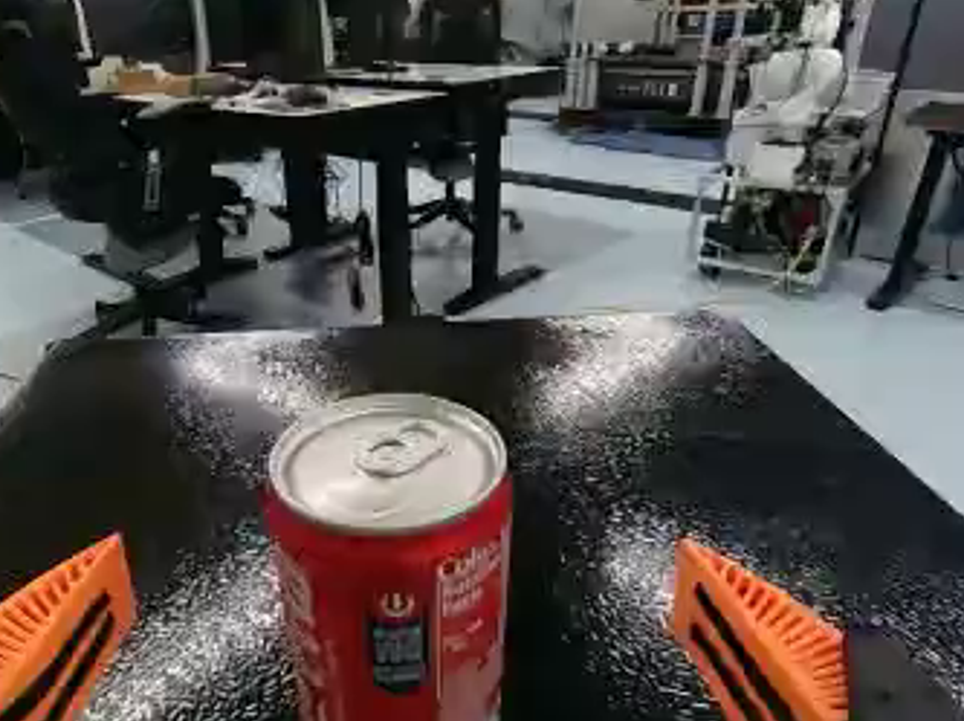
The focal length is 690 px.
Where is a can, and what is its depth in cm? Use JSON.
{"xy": [389, 499], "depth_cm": 14.8}
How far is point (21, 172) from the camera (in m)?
4.99
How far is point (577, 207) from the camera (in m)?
3.94
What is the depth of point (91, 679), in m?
0.16
